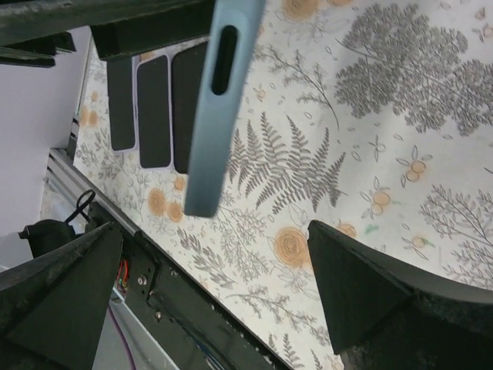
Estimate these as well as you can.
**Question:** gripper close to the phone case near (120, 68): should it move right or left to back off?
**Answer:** Right

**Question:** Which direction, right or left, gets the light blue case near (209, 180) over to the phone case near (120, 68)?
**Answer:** Left

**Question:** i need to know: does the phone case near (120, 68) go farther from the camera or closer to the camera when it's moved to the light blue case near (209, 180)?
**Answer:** Closer

